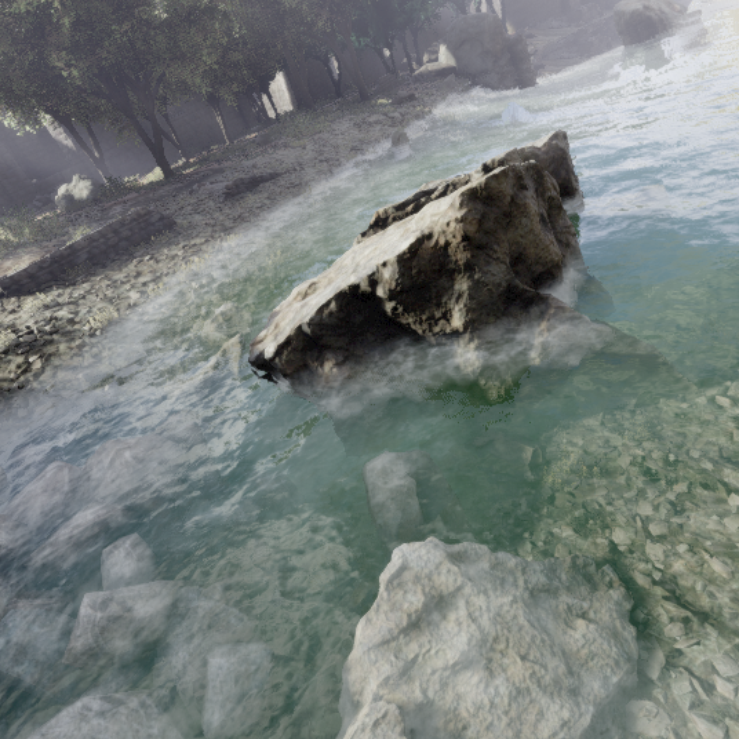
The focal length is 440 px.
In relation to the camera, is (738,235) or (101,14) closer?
(738,235)

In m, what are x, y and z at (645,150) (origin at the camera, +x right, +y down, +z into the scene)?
(7.05, -5.56, 10.86)

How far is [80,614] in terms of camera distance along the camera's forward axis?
11.5ft

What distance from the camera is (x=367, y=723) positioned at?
2562 mm

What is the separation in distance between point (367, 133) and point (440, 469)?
55.4 ft

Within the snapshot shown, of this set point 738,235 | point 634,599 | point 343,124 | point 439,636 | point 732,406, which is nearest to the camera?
point 439,636

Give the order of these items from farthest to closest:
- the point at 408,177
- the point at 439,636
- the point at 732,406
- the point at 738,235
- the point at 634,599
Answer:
the point at 408,177
the point at 738,235
the point at 732,406
the point at 634,599
the point at 439,636

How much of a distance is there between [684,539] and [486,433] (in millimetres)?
1795

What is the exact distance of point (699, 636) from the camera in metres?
2.87

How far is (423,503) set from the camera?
13.1 ft

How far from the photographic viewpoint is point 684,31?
19.8 m

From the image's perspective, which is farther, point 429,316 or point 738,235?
point 738,235

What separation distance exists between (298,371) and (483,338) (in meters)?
1.85

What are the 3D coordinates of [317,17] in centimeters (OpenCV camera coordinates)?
(-251, -1733, 2134)

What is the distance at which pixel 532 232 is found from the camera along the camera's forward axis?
13.4 ft

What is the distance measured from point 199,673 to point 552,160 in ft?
21.7

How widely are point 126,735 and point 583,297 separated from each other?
6.01 m

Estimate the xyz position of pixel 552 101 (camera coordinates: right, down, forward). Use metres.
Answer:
(7.84, -11.48, 18.34)

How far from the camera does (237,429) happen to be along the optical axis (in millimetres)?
6009

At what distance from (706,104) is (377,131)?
1109 centimetres

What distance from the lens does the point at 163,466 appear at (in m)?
4.82

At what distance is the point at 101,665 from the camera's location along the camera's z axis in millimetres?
3568

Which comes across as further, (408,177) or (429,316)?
(408,177)
